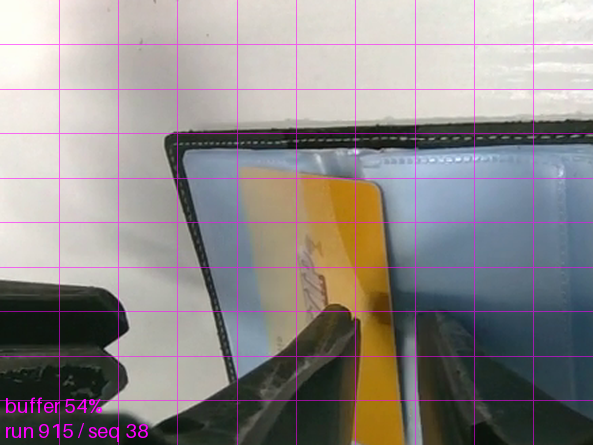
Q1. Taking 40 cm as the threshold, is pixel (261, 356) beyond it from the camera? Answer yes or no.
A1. no

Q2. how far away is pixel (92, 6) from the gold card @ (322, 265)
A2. Best guess: 13.1 cm.

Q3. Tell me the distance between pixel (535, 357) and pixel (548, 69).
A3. Roughly 6.3 cm.

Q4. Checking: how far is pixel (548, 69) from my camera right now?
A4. Around 11.3 cm.

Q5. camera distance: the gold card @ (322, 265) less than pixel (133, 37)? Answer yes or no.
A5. yes

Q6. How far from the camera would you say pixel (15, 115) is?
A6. Roughly 30.1 cm from the viewpoint.

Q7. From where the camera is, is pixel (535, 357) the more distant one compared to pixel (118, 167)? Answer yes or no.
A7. no

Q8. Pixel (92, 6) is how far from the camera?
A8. Maybe 22.4 cm.

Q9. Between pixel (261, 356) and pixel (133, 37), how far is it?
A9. roughly 11.7 cm

